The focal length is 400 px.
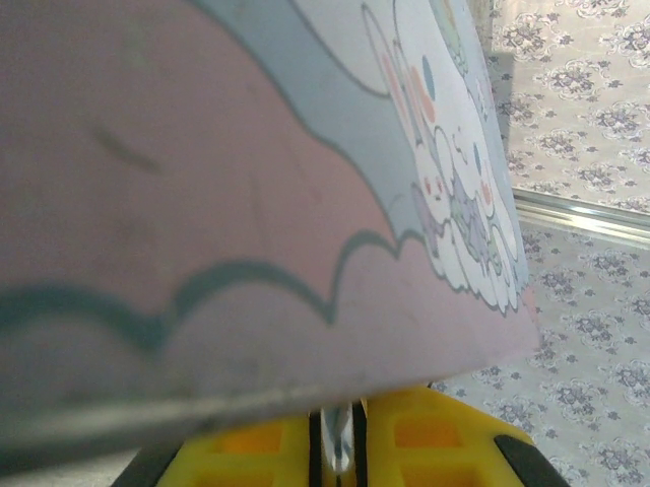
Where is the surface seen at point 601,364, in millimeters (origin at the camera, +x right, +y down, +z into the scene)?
(403, 179, 584)

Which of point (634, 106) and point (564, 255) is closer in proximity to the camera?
point (634, 106)

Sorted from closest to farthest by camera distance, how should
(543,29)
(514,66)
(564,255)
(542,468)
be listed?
(542,468) < (543,29) < (514,66) < (564,255)

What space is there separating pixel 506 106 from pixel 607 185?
215mm

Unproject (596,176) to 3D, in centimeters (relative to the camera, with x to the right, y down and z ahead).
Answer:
(42.4, -10.8, 62.7)

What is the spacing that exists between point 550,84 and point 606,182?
0.677 feet

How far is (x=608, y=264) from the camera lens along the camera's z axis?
0.653m

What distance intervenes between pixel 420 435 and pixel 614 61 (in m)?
0.570

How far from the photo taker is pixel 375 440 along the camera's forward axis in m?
0.065

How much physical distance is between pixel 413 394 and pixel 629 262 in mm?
742

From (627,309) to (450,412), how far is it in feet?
2.295

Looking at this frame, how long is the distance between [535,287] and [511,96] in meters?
0.314

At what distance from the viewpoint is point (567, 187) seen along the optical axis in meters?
0.675

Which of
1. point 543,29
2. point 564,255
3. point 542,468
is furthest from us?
point 564,255

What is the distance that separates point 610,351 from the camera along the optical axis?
0.589m

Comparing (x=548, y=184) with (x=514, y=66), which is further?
(x=548, y=184)

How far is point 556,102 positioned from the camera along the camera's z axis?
0.553 meters

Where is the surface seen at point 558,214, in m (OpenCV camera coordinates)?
(0.406, -0.053, 0.703)

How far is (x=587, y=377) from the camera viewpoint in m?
0.581

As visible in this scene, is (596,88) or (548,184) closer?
(596,88)

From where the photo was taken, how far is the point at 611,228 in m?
0.666

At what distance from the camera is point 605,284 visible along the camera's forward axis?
63.9 cm

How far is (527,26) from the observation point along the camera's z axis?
18.95 inches
